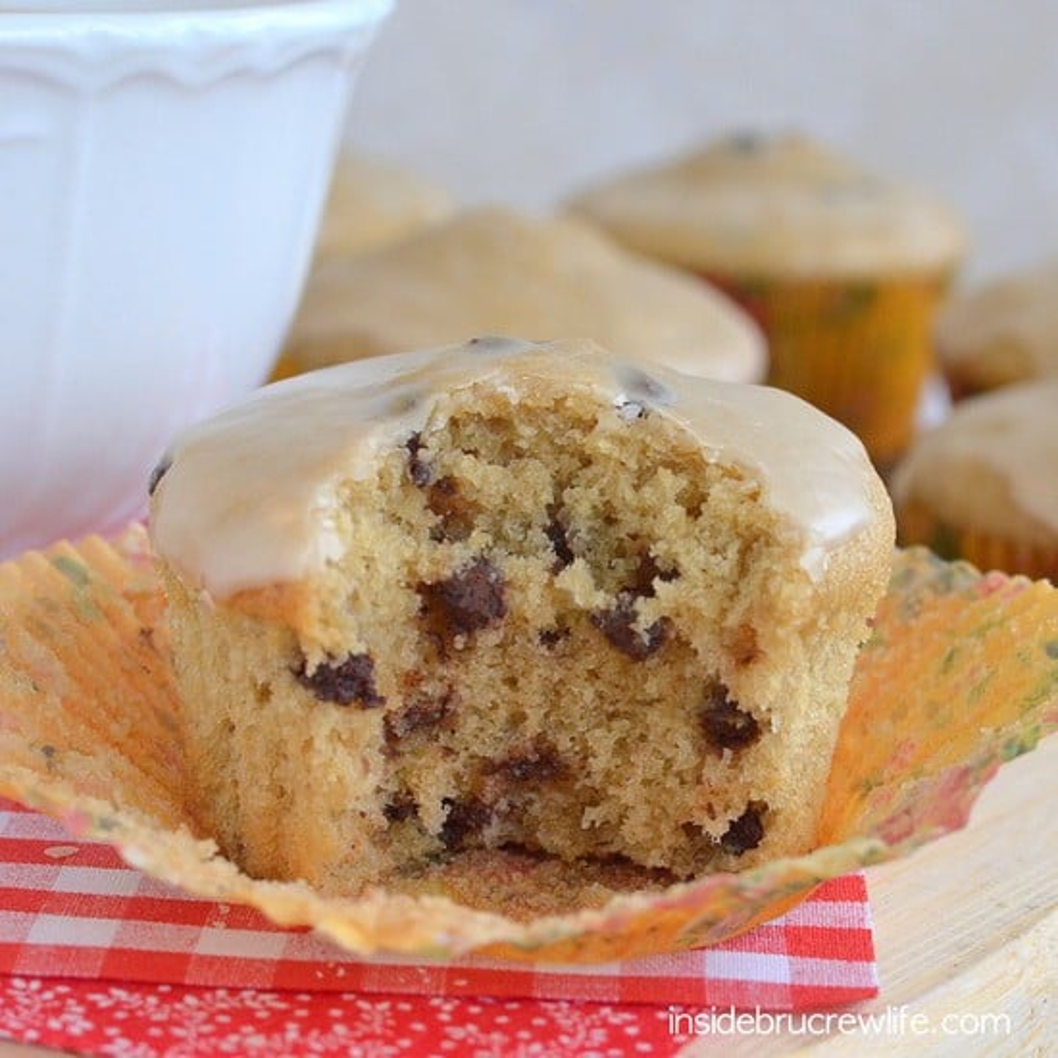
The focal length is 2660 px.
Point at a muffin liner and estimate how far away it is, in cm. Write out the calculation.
Location: (849, 349)
Opposite edges: (708, 274), (918, 397)
Size in the image = sqrt((918 - 708)^2 + (397 - 274)^2) = 243 px
Actual size: about 4.8 cm
Depth = focal length * actual size / size in the image = 2660 * 4.8 / 243 = 52.5 cm
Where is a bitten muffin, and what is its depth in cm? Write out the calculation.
Location: (516, 610)
Opposite edges: (176, 628), (880, 593)
Size in the image = sqrt((880 - 176)^2 + (628 - 593)^2) = 705 px
Actual size: about 6.2 cm
Depth = focal length * actual size / size in the image = 2660 * 6.2 / 705 = 23.4 cm
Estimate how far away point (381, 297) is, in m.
0.407
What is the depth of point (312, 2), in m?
0.281
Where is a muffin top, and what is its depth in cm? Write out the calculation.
Location: (383, 403)
Opposite edges: (158, 472), (845, 431)
Size in the image = sqrt((845 - 158)^2 + (472 - 431)^2) = 688 px
Actual size: about 6.0 cm
Depth = focal length * actual size / size in the image = 2660 * 6.0 / 688 = 23.2 cm
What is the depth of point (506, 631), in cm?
23.9
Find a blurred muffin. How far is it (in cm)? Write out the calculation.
Location: (520, 297)
Opposite edges: (308, 289), (758, 331)
Size in the image = sqrt((758 - 308)^2 + (331 - 289)^2) = 452 px
Actual size: about 6.9 cm
Depth = focal length * actual size / size in the image = 2660 * 6.9 / 452 = 40.6 cm
